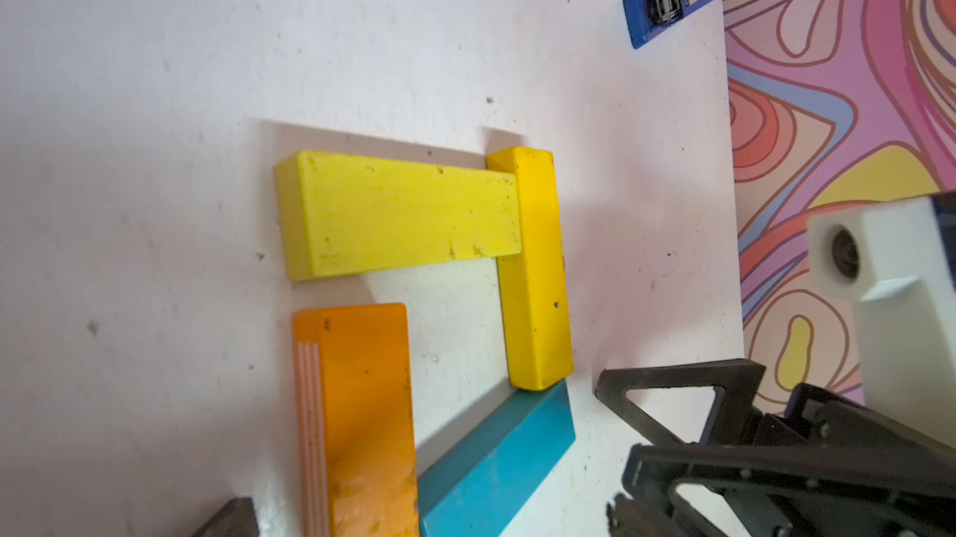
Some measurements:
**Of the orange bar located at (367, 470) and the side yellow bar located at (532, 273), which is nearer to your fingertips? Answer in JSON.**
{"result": "orange bar"}

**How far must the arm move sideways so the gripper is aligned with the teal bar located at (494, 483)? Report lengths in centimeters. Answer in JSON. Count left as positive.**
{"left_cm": -2.2}

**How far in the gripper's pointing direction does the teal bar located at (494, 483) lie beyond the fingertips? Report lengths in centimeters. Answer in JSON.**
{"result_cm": 3.5}

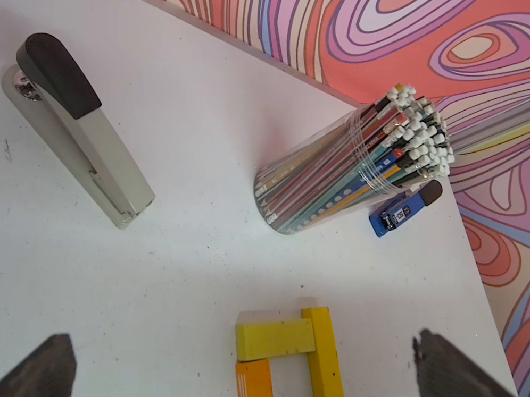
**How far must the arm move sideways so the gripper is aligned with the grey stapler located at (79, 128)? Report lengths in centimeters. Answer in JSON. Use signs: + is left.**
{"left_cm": 12.0}

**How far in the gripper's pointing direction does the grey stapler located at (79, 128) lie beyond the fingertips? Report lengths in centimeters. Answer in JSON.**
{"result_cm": 17.9}

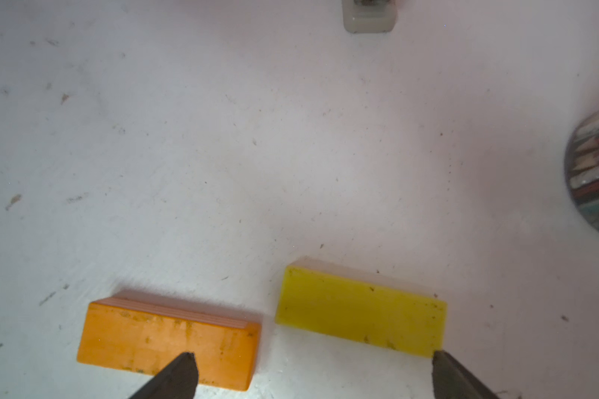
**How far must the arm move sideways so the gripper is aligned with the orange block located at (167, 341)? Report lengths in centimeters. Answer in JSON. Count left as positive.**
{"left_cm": 7.8}

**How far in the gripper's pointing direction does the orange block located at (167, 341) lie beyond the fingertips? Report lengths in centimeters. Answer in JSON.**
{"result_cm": 2.6}

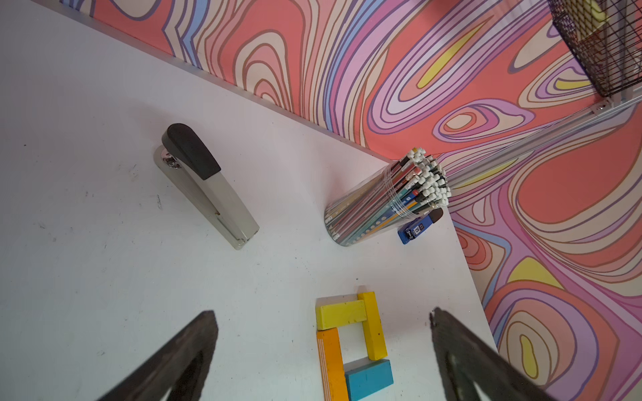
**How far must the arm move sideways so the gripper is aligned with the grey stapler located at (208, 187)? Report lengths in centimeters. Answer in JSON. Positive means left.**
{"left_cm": 12.7}

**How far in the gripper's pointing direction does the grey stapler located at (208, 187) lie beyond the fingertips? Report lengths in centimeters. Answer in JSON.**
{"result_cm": 16.4}

